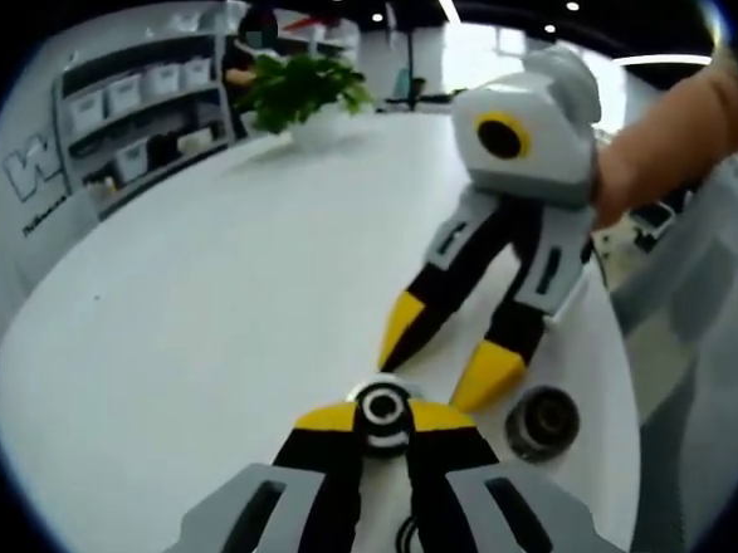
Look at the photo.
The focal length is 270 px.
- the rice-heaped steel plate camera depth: Not in frame
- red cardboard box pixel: Not in frame
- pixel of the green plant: <297, 89>
